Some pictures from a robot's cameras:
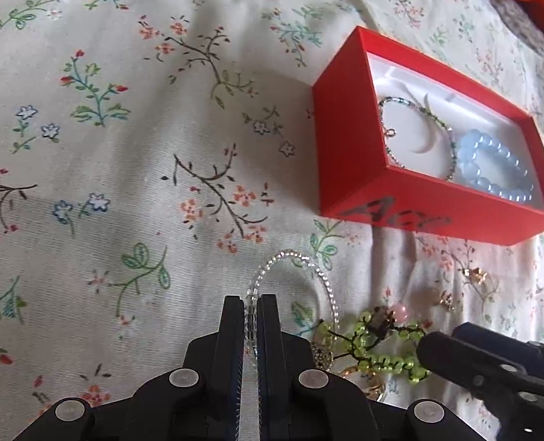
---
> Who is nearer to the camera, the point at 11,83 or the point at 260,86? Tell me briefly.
Should be the point at 11,83.
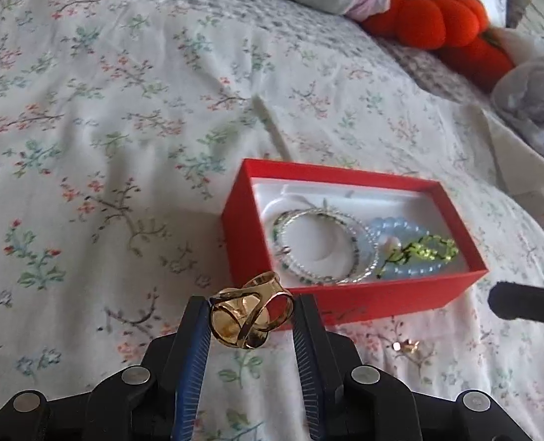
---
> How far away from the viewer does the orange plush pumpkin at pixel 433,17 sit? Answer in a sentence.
I'd estimate 0.696 m.
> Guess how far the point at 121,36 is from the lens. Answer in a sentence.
I'd estimate 0.347 m.
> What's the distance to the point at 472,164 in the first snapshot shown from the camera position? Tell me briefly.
Depth: 0.195 m.
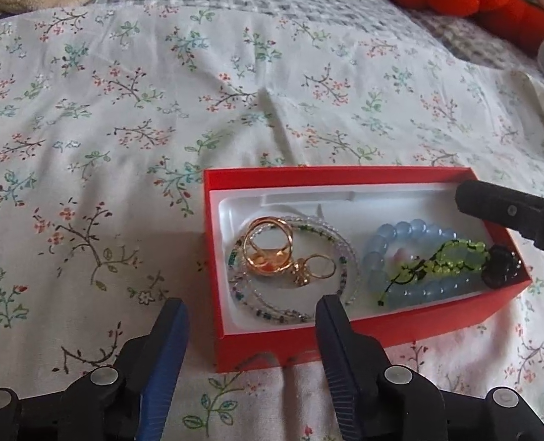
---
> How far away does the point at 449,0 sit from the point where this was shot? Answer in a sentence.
I'd estimate 0.608 m.
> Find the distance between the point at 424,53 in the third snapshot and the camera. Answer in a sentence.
The camera is 0.427 m from the point at 424,53 in the third snapshot.
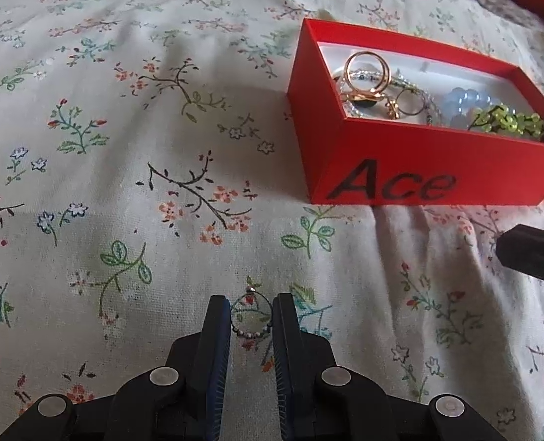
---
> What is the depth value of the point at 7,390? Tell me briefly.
About 0.097 m.
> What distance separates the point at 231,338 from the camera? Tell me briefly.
Maybe 0.135 m.
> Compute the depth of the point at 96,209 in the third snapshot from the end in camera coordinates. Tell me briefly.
Looks like 0.220 m.
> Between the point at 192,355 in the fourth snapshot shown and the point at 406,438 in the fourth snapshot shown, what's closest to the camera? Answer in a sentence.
The point at 406,438 in the fourth snapshot shown is closer.
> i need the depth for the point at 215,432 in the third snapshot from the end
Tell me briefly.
Approximately 0.166 m.
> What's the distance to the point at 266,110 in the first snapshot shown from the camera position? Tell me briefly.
Maybe 0.199 m.
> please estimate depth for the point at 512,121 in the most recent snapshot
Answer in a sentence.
The camera is 0.172 m from the point at 512,121 in the most recent snapshot.
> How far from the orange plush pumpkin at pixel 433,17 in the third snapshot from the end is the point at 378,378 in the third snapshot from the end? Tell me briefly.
Just about 0.874 m.
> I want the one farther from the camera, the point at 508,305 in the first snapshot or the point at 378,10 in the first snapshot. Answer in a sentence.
The point at 378,10 in the first snapshot is the more distant one.
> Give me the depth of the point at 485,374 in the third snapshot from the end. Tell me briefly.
Depth: 0.249 m.
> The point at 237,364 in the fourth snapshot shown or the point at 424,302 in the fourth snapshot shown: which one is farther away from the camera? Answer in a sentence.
The more distant is the point at 424,302 in the fourth snapshot shown.
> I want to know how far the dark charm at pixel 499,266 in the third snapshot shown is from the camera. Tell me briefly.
About 0.175 m.
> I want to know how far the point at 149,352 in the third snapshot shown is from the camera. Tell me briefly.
Around 0.081 m.
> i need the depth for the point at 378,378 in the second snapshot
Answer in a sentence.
I'd estimate 0.078 m.
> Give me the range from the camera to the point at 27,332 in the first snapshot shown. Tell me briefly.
About 0.110 m from the camera.
